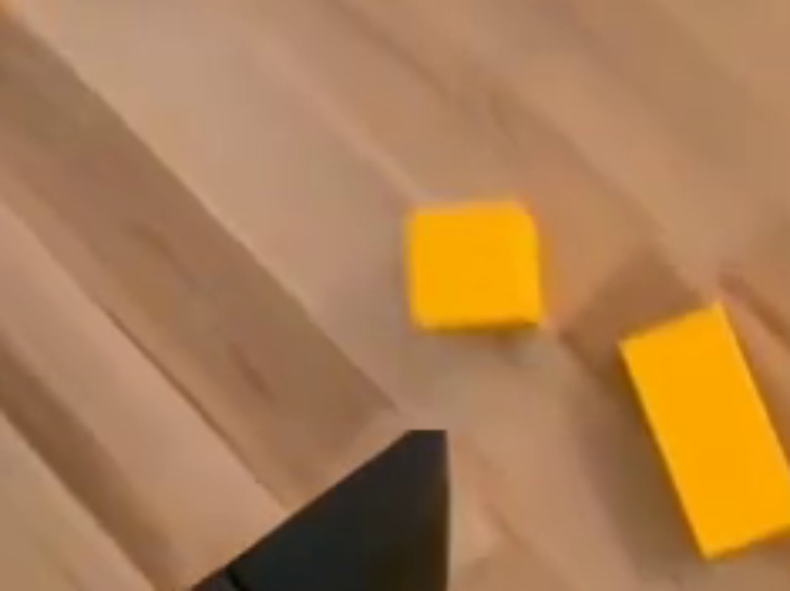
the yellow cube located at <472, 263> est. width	0.04 m
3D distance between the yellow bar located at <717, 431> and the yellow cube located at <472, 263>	0.08 m
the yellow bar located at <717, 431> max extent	0.06 m
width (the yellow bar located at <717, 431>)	0.03 m
